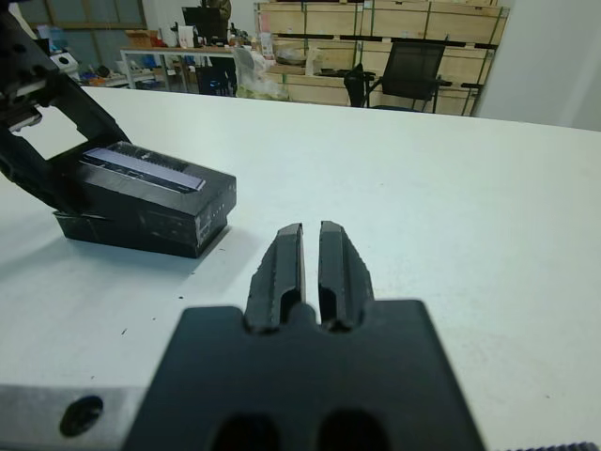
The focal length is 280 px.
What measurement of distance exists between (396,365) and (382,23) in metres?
2.86

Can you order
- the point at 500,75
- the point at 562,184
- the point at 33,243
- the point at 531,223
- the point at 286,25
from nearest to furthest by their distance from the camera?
the point at 33,243, the point at 531,223, the point at 562,184, the point at 500,75, the point at 286,25

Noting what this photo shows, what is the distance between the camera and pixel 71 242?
0.660ft

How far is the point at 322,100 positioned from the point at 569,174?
2.48 metres

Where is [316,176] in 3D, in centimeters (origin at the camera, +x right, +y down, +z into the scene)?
(0.8, -7.4, 31.7)

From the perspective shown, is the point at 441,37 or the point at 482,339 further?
the point at 441,37

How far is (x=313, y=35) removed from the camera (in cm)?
247.1

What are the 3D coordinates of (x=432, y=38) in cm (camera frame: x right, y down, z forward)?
(96.0, -158.8, 216.9)

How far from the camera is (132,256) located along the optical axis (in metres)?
0.19

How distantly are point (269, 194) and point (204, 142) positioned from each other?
7.50 inches

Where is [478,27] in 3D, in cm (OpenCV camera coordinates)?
(127.2, -161.4, 206.5)

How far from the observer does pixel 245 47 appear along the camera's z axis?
2.59m

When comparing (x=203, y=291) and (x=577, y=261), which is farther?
(x=577, y=261)

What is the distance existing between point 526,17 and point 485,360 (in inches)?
108.53

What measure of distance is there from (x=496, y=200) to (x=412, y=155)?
136mm

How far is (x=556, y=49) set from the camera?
186.9 centimetres

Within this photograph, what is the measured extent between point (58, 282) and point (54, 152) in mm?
285

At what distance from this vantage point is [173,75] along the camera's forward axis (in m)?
3.64

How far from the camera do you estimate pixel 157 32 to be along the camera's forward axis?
3337mm

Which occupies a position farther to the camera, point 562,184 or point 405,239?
point 562,184

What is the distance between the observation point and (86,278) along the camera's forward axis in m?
0.17

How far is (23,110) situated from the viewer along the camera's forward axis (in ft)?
0.60

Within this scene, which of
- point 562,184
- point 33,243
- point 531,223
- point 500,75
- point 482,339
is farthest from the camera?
point 500,75
